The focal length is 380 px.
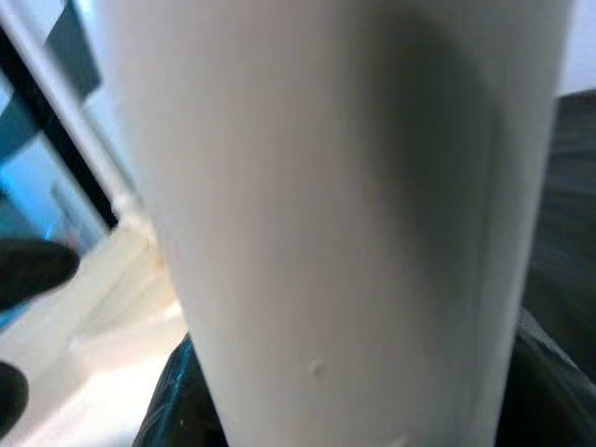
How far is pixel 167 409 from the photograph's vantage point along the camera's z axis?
0.058m

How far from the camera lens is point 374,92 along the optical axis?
0.130 feet

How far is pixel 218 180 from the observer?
0.149 ft

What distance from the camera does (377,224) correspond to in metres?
0.045

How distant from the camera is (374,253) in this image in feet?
0.151

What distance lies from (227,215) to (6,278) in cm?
11.2

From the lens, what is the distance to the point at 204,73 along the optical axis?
0.134 ft

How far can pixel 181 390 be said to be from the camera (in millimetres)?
61

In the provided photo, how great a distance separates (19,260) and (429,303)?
12.6cm

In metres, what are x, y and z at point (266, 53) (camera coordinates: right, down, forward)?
(-0.003, -0.017, 0.039)

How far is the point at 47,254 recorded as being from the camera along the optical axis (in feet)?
0.402

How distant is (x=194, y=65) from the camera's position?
41 mm

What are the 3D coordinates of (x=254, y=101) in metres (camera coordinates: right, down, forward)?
(-0.005, -0.013, 0.041)

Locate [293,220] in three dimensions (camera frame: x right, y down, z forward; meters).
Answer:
(-0.001, 0.000, 0.045)

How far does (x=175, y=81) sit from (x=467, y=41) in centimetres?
3.3

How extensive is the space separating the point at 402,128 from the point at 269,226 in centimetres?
1.9
